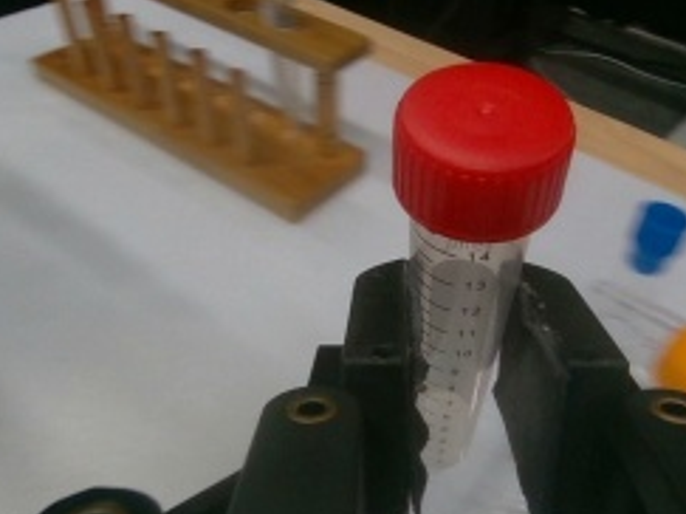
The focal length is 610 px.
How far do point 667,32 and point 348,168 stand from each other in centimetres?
198.2

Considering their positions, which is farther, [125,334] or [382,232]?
[382,232]

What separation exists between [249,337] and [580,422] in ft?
0.75

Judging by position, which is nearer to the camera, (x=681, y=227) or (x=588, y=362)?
(x=588, y=362)

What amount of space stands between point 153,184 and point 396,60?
260 millimetres

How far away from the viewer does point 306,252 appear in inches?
13.03

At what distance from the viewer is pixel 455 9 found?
154.1 cm

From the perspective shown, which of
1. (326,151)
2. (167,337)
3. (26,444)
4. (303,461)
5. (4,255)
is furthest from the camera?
(326,151)

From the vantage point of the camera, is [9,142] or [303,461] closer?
[303,461]

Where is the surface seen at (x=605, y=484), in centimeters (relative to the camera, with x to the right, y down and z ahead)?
(3.4, 3.0, 7.6)

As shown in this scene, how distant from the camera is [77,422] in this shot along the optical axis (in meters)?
0.26

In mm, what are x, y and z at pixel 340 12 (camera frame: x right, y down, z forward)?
(-1, -235, 603)

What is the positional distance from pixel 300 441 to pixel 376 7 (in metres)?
1.70

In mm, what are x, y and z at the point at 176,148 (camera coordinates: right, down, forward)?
(-98, -65, 379)

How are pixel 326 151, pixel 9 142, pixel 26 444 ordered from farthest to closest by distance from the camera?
pixel 9 142 > pixel 326 151 > pixel 26 444

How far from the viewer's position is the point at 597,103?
1.67 metres

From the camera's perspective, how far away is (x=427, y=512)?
22.9cm

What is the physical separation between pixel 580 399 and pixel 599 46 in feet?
6.91

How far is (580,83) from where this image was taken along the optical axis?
1.75 meters

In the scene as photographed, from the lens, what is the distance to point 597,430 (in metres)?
0.07

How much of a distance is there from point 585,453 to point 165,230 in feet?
0.97

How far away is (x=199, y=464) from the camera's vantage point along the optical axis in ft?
0.80

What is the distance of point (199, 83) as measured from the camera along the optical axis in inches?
13.63
